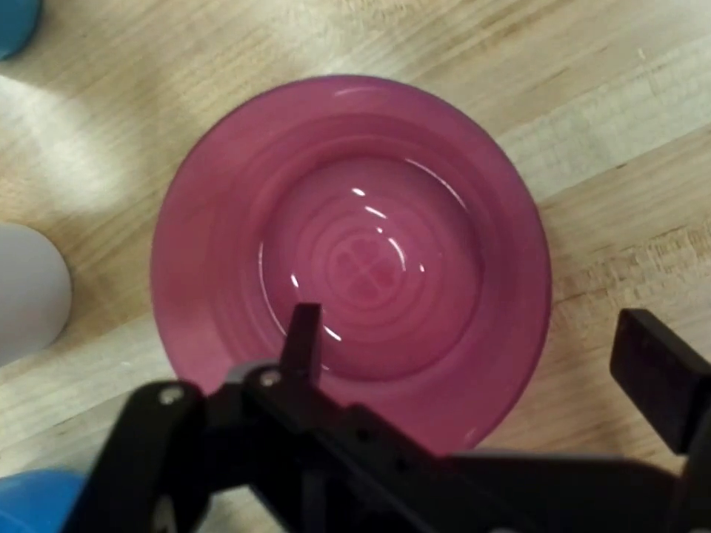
[request] i need the depth for the surface at (23, 186)
In cm, please. Number only.
[reply] 23.3
[request] i need the depth for the surface at (319, 106)
In cm, please. Number only.
[reply] 16.7
[request] i need the depth for the surface at (698, 483)
In cm, please. Number only.
[reply] 7.7
